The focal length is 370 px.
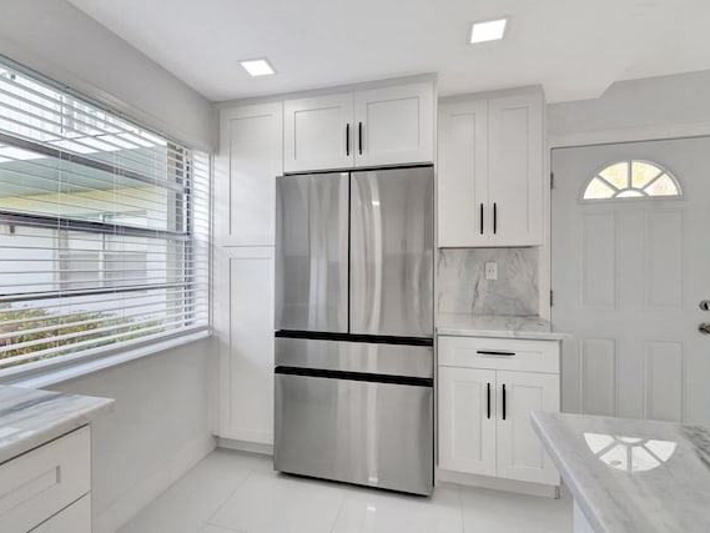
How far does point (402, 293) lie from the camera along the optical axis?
2135 mm

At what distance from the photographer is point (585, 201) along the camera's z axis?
262cm

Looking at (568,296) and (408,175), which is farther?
(568,296)

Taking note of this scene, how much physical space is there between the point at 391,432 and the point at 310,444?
0.51 m

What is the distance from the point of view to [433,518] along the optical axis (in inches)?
76.9

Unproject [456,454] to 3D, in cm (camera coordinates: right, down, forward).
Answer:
(59, 111, 220)

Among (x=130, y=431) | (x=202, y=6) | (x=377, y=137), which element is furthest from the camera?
(x=377, y=137)

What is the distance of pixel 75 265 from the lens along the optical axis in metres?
1.70

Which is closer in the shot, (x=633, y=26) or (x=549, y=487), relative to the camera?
(x=633, y=26)

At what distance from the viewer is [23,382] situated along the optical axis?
141 cm

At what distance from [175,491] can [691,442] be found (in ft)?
7.89

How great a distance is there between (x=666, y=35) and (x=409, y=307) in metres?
2.08

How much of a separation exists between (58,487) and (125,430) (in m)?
1.15

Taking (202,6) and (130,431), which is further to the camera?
(130,431)

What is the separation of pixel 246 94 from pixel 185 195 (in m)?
0.79

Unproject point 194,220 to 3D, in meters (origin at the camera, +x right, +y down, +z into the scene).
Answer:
(-1.12, -0.32, 2.53)

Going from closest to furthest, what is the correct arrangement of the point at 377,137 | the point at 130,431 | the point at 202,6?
1. the point at 202,6
2. the point at 130,431
3. the point at 377,137

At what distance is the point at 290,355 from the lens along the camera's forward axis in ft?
7.59

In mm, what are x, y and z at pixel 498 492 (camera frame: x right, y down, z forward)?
(844, 1334, 2203)

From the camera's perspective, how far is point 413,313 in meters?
2.13

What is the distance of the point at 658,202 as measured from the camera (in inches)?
99.4

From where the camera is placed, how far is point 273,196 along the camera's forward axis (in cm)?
247

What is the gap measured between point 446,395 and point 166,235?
196 cm
